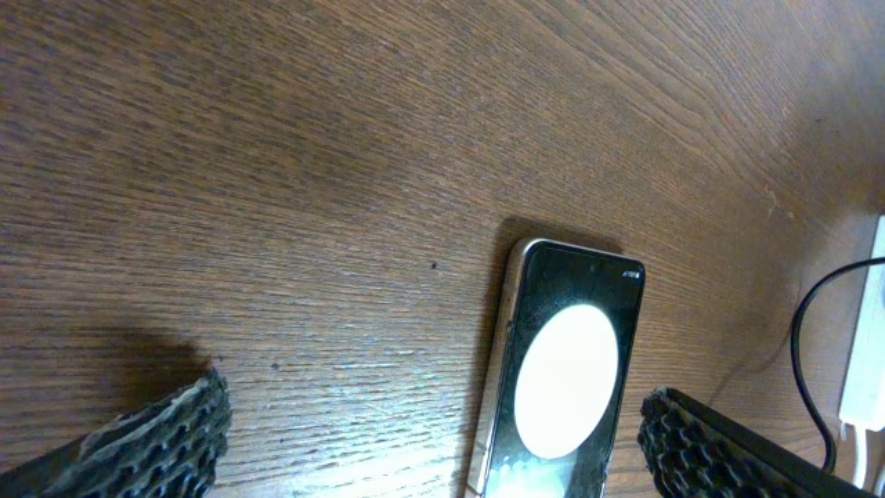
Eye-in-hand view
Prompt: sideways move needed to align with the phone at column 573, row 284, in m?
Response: It's 0.045 meters to the right.

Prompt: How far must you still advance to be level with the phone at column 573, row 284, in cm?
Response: 6.2 centimeters along the approach axis.

